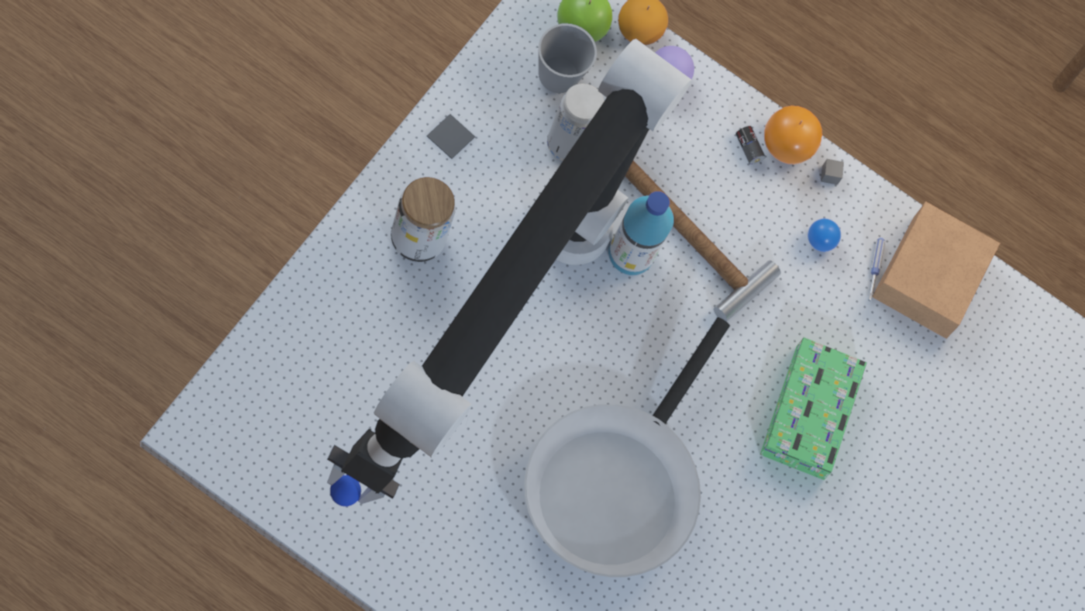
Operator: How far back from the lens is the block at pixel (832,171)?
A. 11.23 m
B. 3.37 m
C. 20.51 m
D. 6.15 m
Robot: B.
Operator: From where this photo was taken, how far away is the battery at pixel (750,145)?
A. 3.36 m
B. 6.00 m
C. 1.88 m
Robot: A.
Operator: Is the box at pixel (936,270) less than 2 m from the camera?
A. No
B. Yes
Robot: A.
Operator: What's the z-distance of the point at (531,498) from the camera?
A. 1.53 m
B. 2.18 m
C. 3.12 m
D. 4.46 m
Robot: C.
